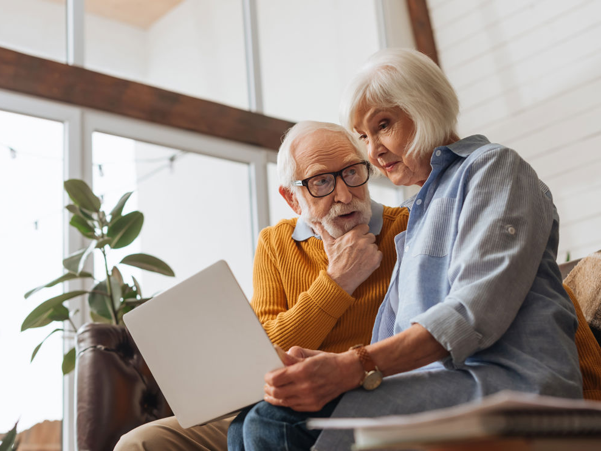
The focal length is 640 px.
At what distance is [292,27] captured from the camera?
422 centimetres

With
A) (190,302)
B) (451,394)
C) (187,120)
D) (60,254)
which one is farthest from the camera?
(187,120)

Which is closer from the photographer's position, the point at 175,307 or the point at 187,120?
the point at 175,307

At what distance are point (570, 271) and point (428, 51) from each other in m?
3.05

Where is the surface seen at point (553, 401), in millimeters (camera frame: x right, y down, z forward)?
(219, 152, 553)

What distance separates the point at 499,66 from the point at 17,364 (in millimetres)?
3330

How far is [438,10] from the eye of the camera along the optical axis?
4533 millimetres

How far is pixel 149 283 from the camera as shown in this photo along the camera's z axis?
3.18m

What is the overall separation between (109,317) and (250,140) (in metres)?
1.68

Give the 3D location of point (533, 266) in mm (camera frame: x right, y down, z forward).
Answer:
(370, 65, 1012)

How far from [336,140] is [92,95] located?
5.80 feet

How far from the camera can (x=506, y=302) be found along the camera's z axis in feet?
3.17

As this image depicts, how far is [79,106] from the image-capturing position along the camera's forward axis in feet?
10.1

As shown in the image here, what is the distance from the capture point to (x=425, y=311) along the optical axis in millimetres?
1092

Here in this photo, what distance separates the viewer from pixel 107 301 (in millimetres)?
2300

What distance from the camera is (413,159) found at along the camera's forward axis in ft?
4.55

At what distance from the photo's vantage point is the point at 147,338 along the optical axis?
1.20 m

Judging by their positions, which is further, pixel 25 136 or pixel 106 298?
pixel 25 136

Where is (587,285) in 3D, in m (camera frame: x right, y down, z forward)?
(0.68, 0.14, 1.52)

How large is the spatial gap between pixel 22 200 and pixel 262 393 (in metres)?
2.22

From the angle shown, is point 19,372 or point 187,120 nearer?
point 19,372

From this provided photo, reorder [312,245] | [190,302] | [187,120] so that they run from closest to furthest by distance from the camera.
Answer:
[190,302] < [312,245] < [187,120]

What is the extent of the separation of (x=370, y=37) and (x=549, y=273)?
3.52m
